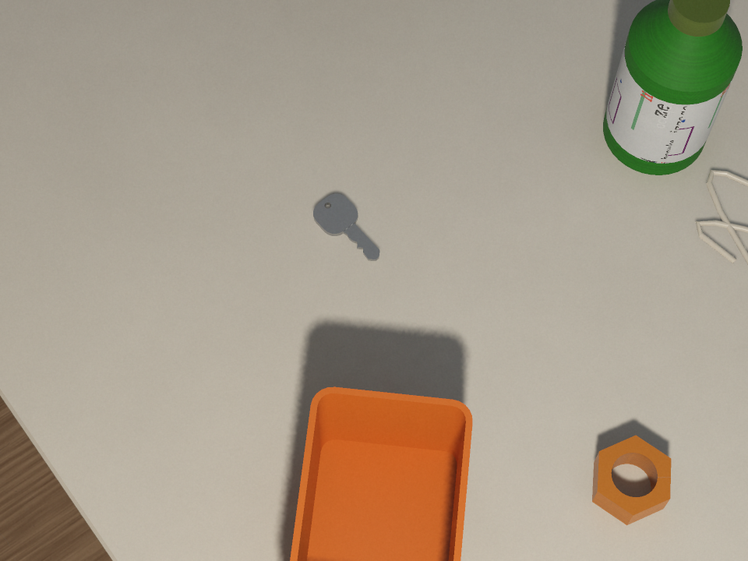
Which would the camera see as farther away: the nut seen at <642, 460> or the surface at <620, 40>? surface at <620, 40>
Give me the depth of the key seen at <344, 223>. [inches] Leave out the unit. 34.9
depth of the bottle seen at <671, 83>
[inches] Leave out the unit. 32.1
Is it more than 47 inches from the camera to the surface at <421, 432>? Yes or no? No
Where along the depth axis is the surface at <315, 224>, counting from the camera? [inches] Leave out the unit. 35.0
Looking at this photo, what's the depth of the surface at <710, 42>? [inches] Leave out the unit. 31.6
